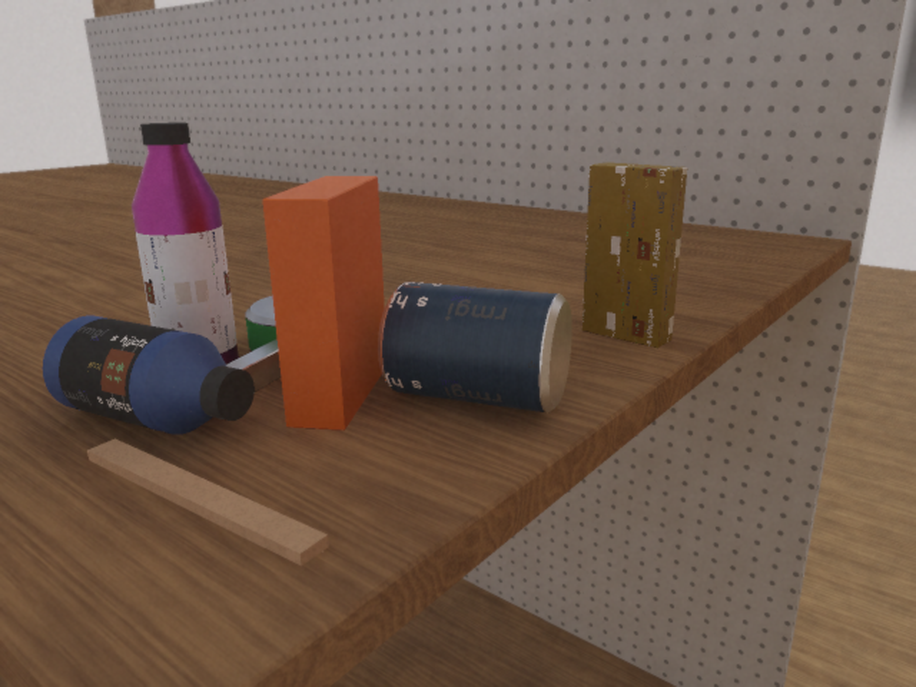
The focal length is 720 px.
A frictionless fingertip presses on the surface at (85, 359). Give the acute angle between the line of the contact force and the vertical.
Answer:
58 deg.
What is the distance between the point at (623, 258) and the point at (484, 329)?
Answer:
18.4cm.
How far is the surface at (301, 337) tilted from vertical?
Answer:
0 deg.
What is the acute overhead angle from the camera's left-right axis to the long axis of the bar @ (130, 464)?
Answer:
35 deg.
